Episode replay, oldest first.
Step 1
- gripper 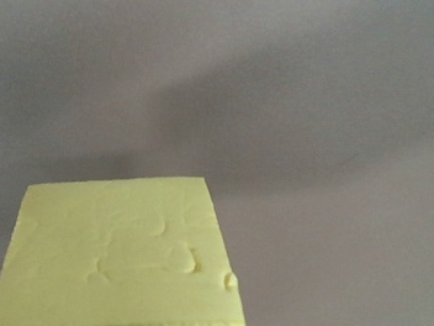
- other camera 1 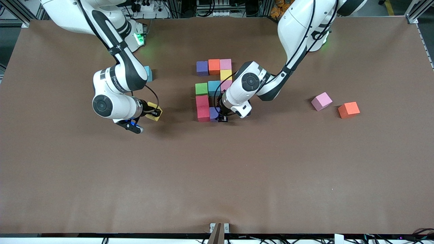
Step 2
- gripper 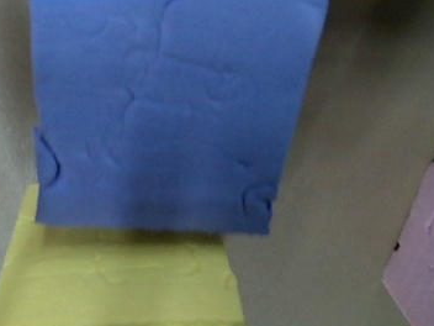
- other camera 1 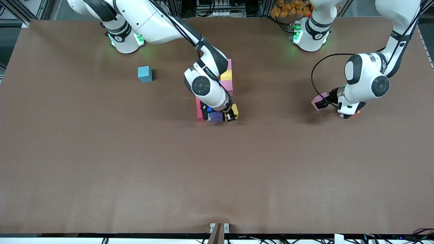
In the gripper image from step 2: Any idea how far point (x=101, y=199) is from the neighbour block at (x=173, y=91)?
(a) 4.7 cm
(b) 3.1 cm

b

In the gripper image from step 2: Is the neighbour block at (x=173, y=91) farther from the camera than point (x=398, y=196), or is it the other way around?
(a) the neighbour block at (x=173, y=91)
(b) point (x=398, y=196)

b

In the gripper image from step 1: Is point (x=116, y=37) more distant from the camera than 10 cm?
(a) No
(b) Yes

b

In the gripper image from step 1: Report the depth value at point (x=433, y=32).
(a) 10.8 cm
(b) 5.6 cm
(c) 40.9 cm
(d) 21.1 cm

d

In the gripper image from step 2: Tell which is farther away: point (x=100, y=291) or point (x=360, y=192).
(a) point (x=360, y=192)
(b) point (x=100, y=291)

a

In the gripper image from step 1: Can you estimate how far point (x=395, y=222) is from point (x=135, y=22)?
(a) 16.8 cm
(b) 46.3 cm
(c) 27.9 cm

a

